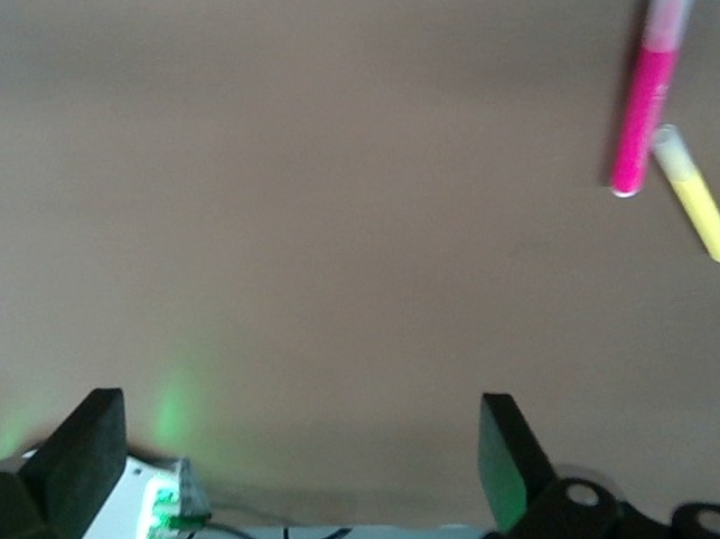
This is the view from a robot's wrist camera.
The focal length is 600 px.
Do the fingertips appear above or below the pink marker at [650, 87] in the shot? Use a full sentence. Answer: In the shot, the fingertips are below the pink marker at [650, 87].
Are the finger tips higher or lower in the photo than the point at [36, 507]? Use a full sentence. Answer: In the photo, the finger tips appear higher than the point at [36, 507].
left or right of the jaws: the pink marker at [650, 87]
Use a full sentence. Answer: Relative to my fingers, the pink marker at [650, 87] is on my right.
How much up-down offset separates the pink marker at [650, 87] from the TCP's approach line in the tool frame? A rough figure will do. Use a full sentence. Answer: To line the gripper up with the pink marker at [650, 87] in its own frame, it must move 108 mm up.
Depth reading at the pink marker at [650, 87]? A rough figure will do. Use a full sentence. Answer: Looking through the camera, the pink marker at [650, 87] is about 309 mm away.
